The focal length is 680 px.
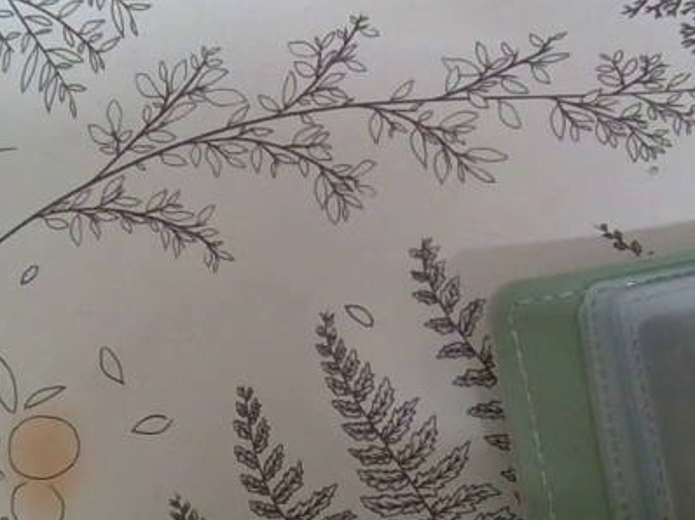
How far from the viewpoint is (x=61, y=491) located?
112 millimetres

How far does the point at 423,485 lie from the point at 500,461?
0.013 m

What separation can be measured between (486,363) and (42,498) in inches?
3.04

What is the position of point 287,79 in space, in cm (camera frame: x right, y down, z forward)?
(-1.0, -3.0, 11.9)

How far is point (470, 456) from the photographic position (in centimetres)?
10.4

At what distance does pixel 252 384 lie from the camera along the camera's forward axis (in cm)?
11.0

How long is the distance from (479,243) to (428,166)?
15 mm

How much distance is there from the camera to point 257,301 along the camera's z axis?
11.3 cm

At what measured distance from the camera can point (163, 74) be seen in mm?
122

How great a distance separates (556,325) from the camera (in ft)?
0.342

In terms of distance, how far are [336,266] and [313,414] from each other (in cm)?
2.4

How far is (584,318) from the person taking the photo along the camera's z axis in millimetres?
104

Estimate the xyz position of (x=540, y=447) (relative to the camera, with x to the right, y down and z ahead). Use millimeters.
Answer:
(30, 29, 103)

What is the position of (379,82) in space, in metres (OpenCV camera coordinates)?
(0.005, -0.029, 0.116)

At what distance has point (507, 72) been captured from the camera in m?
0.114

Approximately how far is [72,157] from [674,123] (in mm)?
101

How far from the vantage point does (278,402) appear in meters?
0.109
